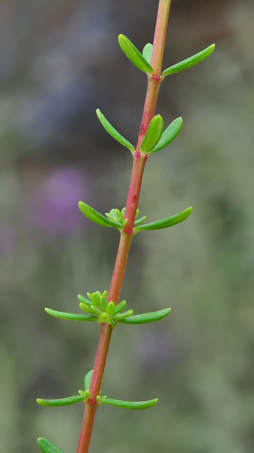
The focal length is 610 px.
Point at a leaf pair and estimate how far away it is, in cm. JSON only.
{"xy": [115, 317], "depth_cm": 8.0}
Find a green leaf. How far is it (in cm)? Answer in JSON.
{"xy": [129, 403], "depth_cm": 8.2}
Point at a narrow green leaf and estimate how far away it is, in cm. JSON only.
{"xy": [166, 221], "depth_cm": 8.1}
